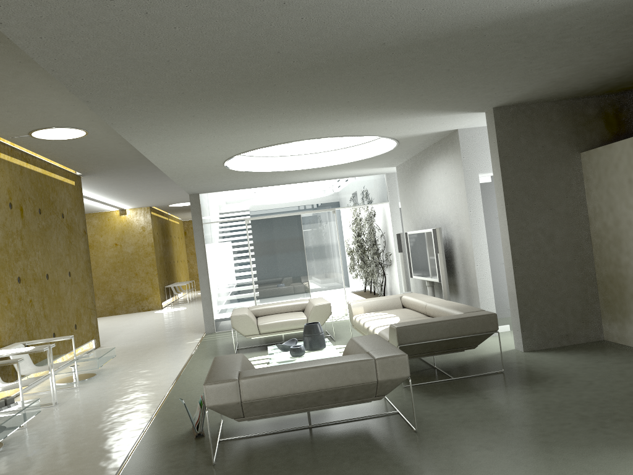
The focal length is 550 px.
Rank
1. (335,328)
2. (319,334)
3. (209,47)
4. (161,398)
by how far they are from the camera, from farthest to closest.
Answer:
(335,328) > (319,334) > (161,398) > (209,47)

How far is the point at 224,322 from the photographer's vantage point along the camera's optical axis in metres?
10.6

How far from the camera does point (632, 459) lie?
3.14 metres

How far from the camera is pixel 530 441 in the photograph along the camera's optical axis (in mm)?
3559

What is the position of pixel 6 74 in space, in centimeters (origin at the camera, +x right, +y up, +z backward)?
(-280, 147, -495)

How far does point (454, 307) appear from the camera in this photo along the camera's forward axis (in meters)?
5.91

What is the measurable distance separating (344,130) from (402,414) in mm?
3284

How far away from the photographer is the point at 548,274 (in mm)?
6049

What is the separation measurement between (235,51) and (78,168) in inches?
289

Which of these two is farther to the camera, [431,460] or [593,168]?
[593,168]

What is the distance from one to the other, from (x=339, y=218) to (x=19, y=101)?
12010mm

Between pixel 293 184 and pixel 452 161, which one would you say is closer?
pixel 452 161

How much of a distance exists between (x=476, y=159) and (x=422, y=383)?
10.6 ft

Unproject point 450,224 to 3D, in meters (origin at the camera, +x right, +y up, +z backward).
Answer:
(1.89, 0.19, -7.75)

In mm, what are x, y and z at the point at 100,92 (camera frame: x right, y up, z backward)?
(-1540, 1033, -3906)

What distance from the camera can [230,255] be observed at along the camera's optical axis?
1064cm

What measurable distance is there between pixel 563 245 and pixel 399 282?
5.10m

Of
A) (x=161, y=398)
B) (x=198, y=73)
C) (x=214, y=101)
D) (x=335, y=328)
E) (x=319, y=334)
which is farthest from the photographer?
(x=335, y=328)

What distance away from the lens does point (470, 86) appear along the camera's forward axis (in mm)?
4994

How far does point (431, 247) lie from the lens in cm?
801

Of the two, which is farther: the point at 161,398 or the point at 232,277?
the point at 232,277

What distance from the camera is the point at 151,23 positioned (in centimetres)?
290

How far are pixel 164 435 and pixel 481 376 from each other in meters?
2.94
